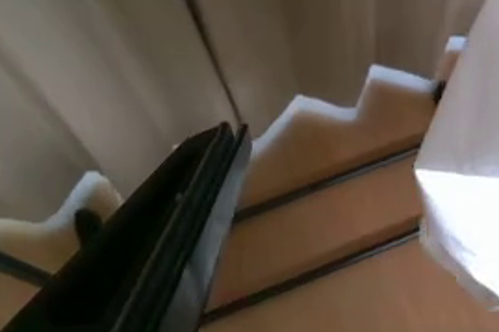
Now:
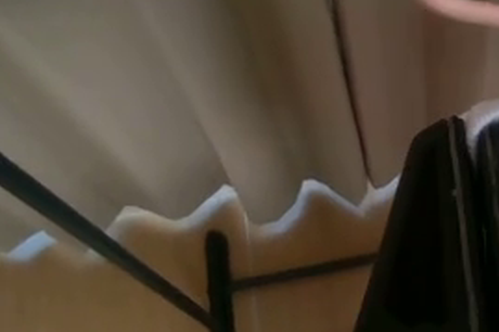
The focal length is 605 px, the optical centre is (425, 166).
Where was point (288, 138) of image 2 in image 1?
[149, 107]
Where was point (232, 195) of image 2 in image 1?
[99, 179]
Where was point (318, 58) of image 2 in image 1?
[160, 13]
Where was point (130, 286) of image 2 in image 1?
[8, 299]
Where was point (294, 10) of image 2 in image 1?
out of view
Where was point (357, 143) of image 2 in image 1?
[224, 99]
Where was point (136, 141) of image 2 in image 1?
out of view
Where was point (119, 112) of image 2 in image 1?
out of view
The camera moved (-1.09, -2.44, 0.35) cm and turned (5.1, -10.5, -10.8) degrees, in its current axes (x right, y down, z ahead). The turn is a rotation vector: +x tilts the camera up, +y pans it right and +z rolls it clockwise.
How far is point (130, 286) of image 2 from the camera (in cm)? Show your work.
Match in image 1: (8, 299)
Lens distortion: too large to triangulate
Depth by eye ≈ 122.0 cm
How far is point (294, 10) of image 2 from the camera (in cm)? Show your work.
Match in image 1: out of view, so can't triangulate
Depth by eye ≈ 75.7 cm
